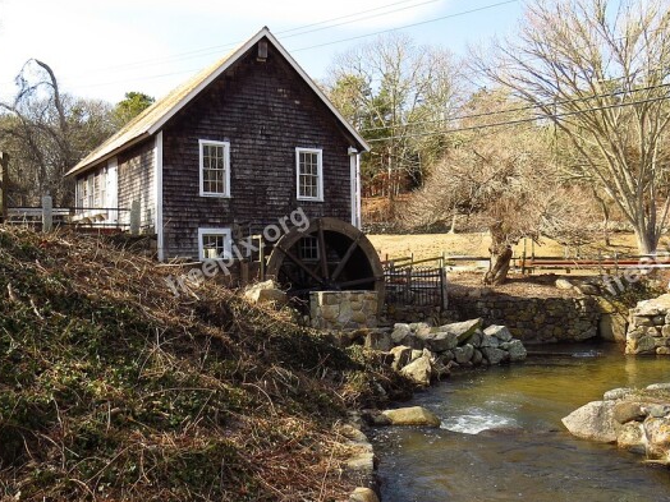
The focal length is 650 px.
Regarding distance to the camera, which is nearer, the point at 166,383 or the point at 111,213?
the point at 166,383

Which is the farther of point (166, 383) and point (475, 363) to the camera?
point (475, 363)

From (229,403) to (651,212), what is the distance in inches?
936

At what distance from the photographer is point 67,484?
495cm

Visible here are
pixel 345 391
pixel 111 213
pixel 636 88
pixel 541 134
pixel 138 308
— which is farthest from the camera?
pixel 541 134

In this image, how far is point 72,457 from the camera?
5190 mm

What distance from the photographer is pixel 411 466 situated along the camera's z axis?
24.7 feet

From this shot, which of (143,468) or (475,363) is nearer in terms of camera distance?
(143,468)

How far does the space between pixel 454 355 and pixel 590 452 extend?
7293 mm

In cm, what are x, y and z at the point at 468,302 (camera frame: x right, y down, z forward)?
(414, 163, 2092)

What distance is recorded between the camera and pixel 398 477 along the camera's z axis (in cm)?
717

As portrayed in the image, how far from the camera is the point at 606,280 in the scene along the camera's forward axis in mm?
23120

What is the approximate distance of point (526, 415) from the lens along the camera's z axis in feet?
33.4

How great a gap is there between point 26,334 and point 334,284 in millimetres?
10924

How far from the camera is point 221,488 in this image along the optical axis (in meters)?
5.42

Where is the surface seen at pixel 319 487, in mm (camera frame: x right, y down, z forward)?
(-150, 2192, 5942)

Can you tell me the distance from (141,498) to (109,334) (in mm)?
2466

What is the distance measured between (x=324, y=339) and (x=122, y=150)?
9110mm

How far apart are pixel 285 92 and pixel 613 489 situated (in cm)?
1305

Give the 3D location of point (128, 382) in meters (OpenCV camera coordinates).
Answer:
(-2.08, 1.32, 6.34)

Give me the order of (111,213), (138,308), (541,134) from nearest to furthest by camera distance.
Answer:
(138,308) → (111,213) → (541,134)

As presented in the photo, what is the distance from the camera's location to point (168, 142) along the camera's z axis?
1561cm

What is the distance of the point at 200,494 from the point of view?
5.21 meters
